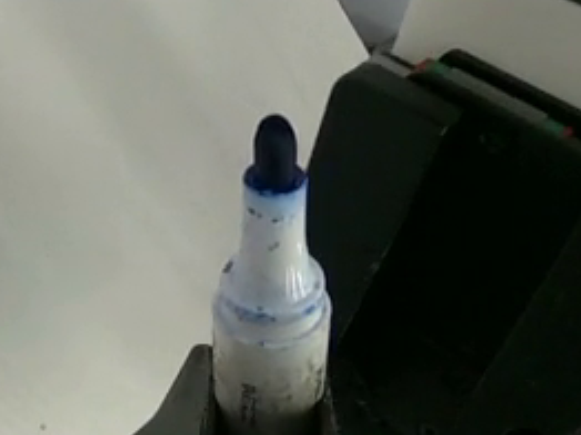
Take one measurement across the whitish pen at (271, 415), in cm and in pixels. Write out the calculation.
Physical size ≈ 1.2 cm
Opposite edges: (220, 415), (313, 415)
Size in the image = 313 - 220 = 93 px
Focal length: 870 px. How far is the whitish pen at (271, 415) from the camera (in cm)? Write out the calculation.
Distance from the camera = focal length × physical size / size in the image = 870 × 1.2 / 93 = 11.2 cm
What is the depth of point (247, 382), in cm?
10.6
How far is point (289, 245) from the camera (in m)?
0.099
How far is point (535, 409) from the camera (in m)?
0.144
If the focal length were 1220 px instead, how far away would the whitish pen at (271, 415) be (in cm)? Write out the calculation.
Distance from the camera = focal length × physical size / size in the image = 1220 × 1.2 / 93 = 15.7 cm
